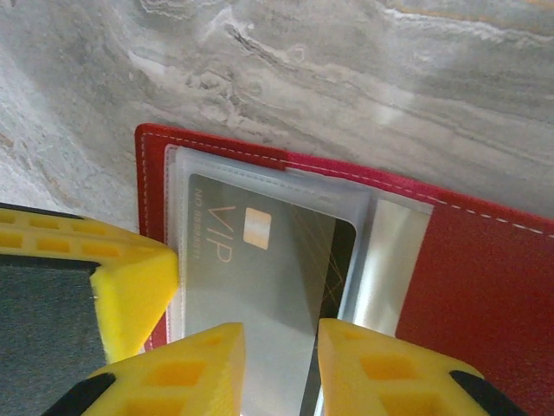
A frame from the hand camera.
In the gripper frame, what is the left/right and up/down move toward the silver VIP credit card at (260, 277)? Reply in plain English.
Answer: Pointing the fingers straight at the silver VIP credit card at (260, 277) calls for a shift of 7 mm to the left and 9 mm up.
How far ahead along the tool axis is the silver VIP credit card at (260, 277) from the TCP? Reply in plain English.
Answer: The gripper's remaining advance to be level with the silver VIP credit card at (260, 277) is 15 mm.
